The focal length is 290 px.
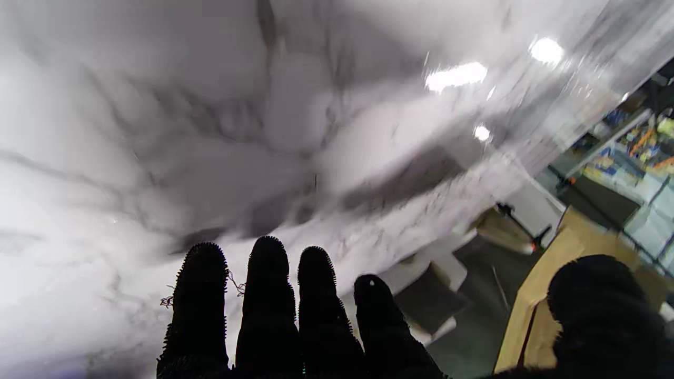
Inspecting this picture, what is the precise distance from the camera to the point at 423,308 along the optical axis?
2.662 feet

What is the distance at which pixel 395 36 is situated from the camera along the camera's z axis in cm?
10.8

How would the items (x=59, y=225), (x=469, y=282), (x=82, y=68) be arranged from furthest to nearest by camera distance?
(x=469, y=282) → (x=59, y=225) → (x=82, y=68)

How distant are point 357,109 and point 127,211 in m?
0.099

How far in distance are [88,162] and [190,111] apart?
0.102 ft

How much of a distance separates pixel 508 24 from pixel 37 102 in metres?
0.187

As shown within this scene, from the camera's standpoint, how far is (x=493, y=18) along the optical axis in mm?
131

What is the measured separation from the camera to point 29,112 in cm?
6.4

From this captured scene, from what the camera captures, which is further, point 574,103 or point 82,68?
point 574,103

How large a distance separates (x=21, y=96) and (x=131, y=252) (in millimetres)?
77

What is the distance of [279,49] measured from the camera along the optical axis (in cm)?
8.6

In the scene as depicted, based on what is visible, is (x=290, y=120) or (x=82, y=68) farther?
(x=290, y=120)

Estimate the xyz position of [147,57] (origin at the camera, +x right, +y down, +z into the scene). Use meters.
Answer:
(-0.044, -0.033, 0.069)

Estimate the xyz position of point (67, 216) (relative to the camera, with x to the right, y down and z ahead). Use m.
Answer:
(-0.083, 0.007, 0.090)

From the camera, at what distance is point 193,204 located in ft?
0.388

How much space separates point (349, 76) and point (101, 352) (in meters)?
0.215

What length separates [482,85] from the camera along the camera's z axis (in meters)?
0.179

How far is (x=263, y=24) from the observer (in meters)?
0.078

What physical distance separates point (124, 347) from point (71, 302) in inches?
3.33

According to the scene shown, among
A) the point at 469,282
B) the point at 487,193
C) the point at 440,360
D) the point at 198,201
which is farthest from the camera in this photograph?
the point at 469,282

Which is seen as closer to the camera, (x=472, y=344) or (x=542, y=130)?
(x=542, y=130)

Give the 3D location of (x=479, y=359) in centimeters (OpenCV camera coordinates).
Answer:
(39.0, 43.6, 74.8)

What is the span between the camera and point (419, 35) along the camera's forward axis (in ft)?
0.373
